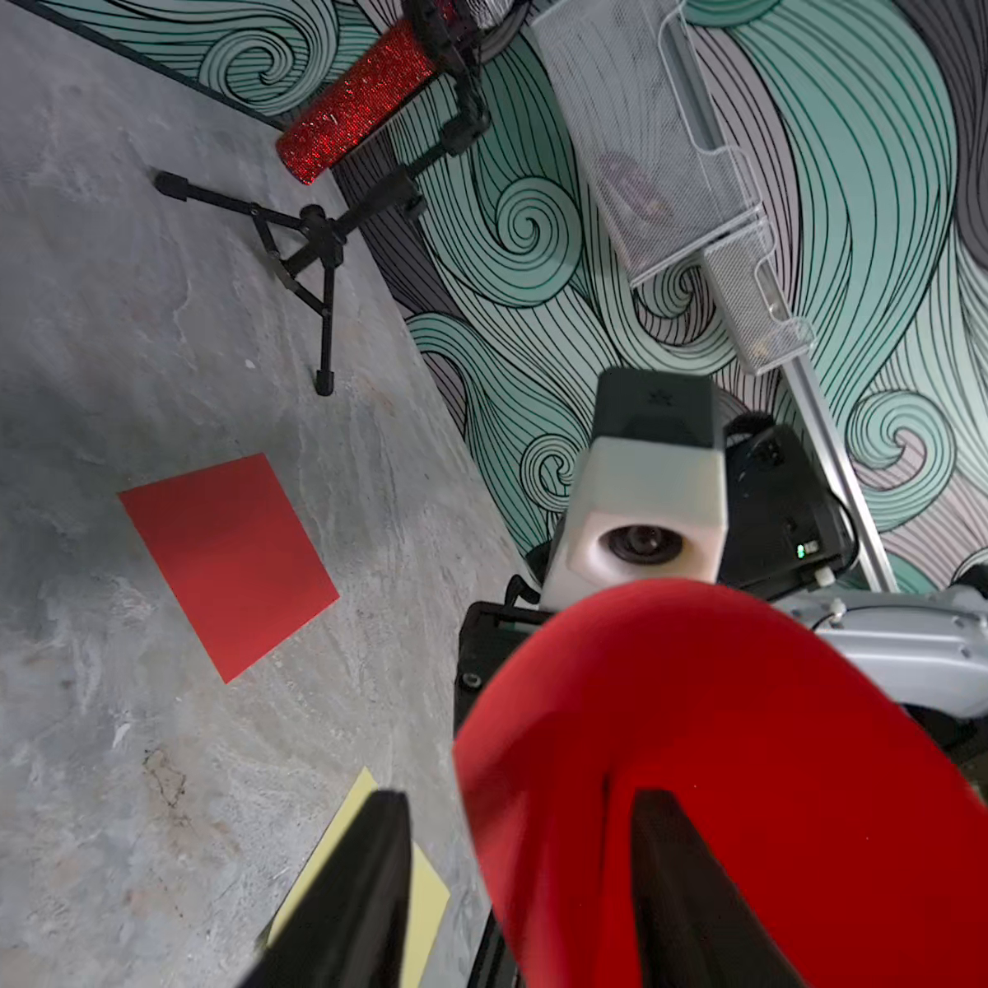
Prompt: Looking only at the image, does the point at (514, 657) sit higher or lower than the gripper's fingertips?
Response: higher

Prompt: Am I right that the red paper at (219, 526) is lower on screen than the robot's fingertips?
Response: no

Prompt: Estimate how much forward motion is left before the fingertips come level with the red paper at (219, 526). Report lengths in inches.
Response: approx. 10.2 inches

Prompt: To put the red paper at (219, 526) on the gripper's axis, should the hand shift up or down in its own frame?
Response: down

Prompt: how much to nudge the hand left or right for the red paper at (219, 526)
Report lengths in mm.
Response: left by 198 millimeters

